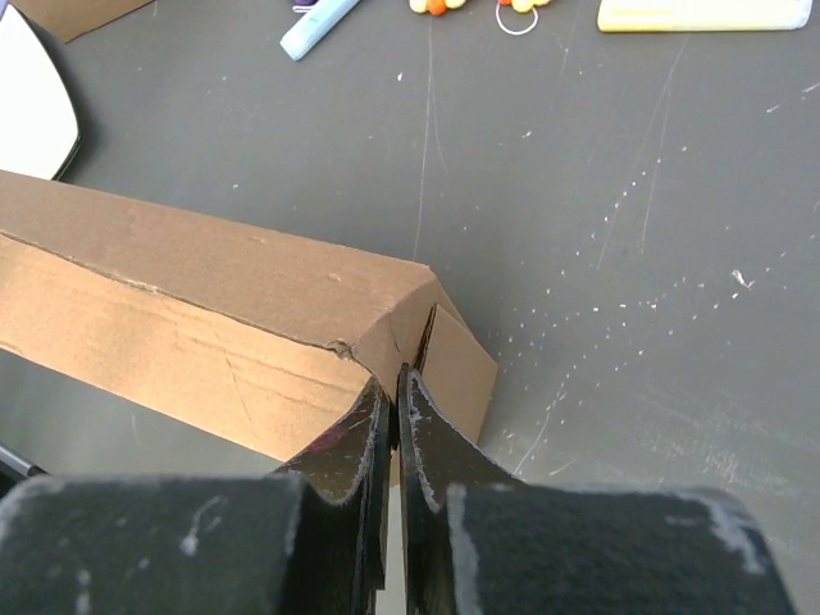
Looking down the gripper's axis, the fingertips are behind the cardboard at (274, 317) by 0.014 meters.
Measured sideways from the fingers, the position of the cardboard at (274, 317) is 0.036 meters to the left.
